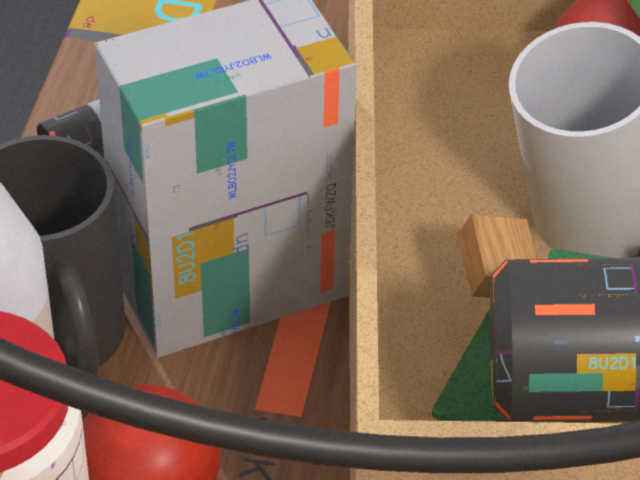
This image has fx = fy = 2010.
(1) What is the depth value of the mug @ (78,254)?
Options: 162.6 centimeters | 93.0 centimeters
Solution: 93.0 centimeters
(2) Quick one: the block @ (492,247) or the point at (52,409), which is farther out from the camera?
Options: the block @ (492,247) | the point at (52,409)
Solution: the block @ (492,247)
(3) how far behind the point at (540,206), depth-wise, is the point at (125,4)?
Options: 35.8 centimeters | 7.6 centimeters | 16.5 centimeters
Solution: 16.5 centimeters
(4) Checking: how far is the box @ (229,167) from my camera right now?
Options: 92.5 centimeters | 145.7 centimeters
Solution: 92.5 centimeters
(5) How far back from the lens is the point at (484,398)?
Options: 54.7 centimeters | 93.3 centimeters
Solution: 93.3 centimeters
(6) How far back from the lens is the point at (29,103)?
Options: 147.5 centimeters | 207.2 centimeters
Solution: 207.2 centimeters
